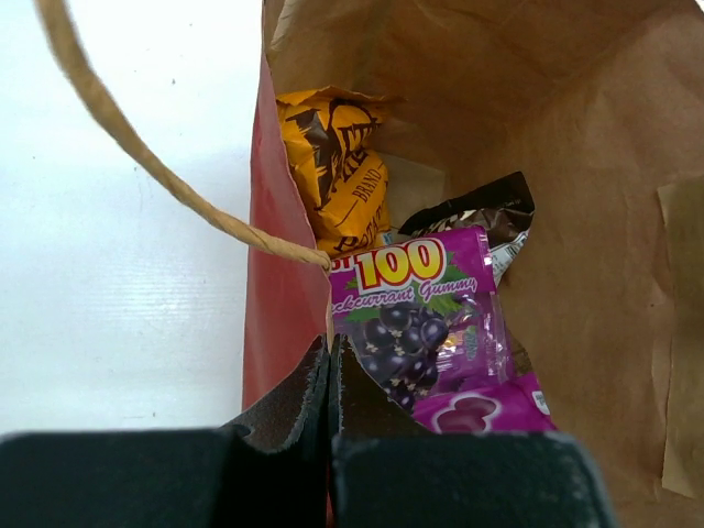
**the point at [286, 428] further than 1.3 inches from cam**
yes

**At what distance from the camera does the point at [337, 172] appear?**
9.3 inches

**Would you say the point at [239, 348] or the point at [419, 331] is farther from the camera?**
the point at [239, 348]

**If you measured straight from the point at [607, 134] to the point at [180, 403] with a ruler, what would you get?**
13.7 inches

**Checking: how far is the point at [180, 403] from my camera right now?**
13.1 inches

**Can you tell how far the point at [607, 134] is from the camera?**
9.5 inches

